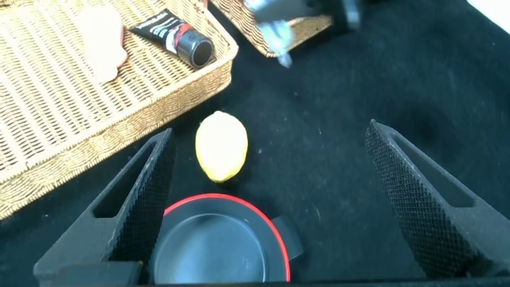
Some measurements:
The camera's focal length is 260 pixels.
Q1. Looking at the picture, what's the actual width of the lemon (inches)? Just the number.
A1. 2.6

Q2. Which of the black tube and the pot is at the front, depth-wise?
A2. pot

